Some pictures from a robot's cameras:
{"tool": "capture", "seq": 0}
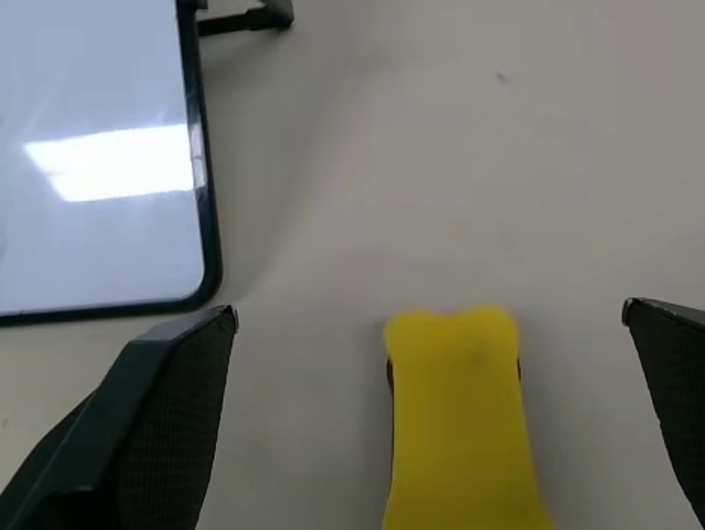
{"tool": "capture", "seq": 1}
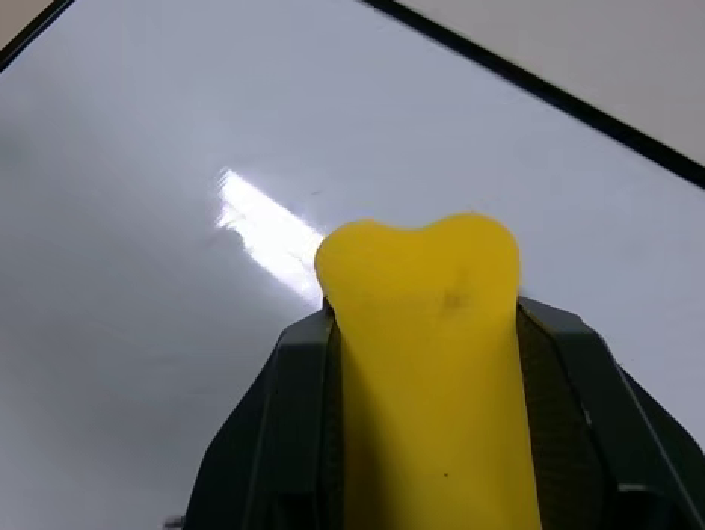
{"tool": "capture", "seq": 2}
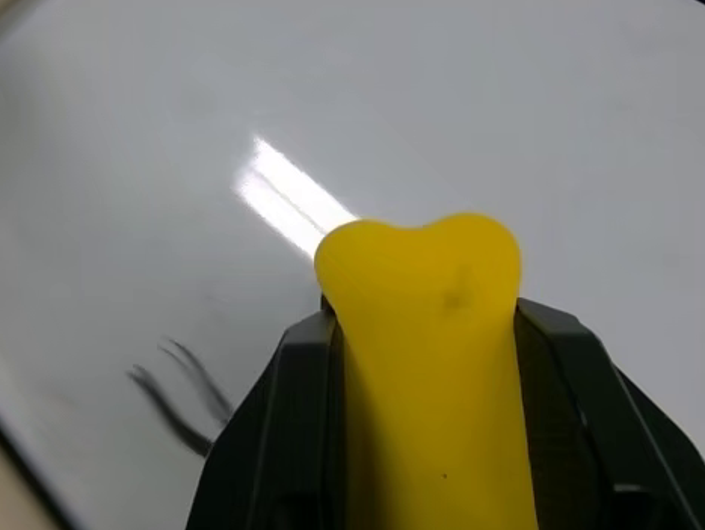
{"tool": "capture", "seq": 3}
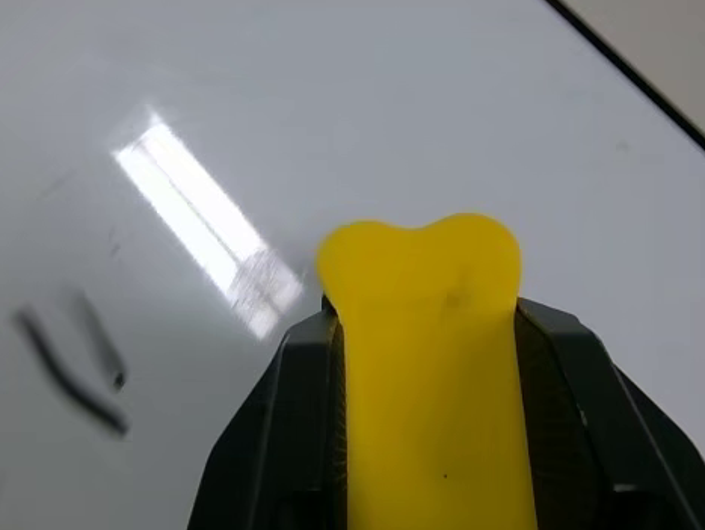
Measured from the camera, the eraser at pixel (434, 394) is 3.4 inches away.
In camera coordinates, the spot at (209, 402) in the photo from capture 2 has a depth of 5.3 inches.
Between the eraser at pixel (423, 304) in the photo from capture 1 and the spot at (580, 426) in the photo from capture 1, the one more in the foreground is the spot at (580, 426) in the photo from capture 1.
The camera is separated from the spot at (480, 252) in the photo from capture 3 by 3.9 inches.
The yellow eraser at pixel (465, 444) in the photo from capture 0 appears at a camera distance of 5.6 inches.
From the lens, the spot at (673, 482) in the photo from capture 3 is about 2.4 inches away.
